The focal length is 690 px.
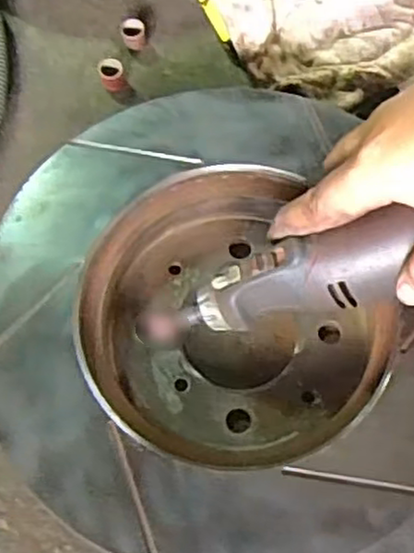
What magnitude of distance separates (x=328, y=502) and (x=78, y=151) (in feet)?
0.729

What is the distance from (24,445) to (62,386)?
32 mm

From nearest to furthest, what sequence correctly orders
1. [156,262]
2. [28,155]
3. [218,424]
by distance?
1. [218,424]
2. [156,262]
3. [28,155]

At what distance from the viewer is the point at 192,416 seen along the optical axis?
0.361 m

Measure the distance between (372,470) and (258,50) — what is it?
0.270 meters

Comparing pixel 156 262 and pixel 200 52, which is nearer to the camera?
pixel 156 262

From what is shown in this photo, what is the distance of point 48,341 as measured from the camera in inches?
13.34

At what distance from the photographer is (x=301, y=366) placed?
1.200 ft

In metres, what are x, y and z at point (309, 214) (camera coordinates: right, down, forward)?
(0.045, -0.027, 0.301)

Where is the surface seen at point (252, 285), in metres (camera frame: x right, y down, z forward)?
(0.021, 0.004, 0.320)

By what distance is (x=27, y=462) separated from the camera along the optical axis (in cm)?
31.6

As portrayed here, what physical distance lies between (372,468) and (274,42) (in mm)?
275

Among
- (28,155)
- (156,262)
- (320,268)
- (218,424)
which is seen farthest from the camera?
(28,155)

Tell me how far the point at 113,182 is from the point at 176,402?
0.393 feet

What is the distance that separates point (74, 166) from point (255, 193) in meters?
0.097

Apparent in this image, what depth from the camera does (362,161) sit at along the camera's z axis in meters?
0.268

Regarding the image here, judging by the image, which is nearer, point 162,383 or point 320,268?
point 320,268

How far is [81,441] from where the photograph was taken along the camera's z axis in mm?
318

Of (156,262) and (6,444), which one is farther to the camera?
(156,262)

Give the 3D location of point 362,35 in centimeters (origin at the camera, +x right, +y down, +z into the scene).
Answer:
(9.8, -15.0, 43.9)

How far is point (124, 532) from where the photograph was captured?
0.301 metres

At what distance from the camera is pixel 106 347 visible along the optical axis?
0.351 meters

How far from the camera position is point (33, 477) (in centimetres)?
31.3
